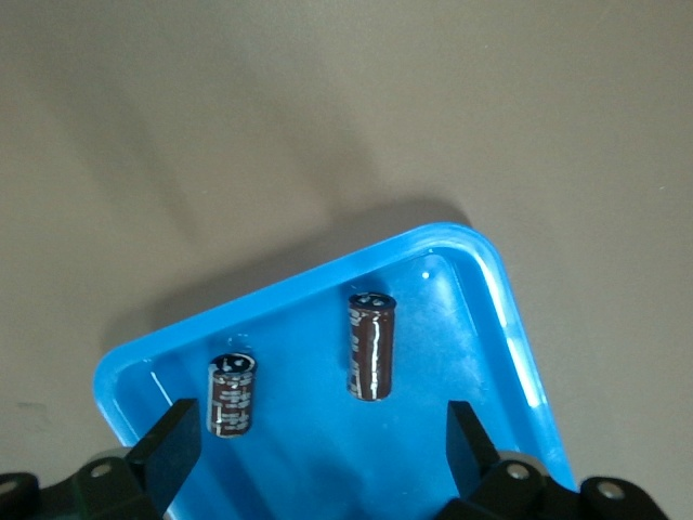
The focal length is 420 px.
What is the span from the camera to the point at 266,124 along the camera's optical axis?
0.244 metres

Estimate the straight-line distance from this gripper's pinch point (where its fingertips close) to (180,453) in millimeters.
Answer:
54

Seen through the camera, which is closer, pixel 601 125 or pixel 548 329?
pixel 601 125

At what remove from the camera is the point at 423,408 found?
29.0 centimetres

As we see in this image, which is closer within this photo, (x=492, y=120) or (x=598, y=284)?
(x=492, y=120)

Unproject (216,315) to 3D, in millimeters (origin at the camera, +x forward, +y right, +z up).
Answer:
(243, -78, -30)

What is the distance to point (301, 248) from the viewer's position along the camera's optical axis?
0.865 ft

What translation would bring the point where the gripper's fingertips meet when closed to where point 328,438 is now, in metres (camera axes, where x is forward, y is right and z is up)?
(0.134, -0.005, -0.061)

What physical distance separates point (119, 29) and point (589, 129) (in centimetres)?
27.2

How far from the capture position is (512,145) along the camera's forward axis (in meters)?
0.244

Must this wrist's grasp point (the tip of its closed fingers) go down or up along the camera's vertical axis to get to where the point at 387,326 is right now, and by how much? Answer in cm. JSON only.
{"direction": "up", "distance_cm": 2.6}

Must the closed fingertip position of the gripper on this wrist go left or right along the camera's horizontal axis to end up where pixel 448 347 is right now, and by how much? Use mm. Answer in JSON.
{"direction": "right", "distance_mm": 76}

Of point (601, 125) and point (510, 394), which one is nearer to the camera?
point (601, 125)

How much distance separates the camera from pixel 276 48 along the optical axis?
0.232m

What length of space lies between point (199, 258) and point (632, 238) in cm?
27.1

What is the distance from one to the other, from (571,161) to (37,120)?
316 millimetres

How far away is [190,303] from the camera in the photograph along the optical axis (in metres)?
0.276

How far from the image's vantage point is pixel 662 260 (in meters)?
0.260

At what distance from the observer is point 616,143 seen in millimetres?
242

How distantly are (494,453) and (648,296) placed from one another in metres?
0.216

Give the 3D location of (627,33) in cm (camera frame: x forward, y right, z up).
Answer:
(22.6, 15.1, 12.6)

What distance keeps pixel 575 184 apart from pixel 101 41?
0.285 metres

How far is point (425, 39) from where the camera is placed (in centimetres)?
23.0

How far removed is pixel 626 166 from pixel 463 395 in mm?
176

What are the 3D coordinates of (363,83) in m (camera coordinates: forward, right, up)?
(0.237, 0.008, 0.102)
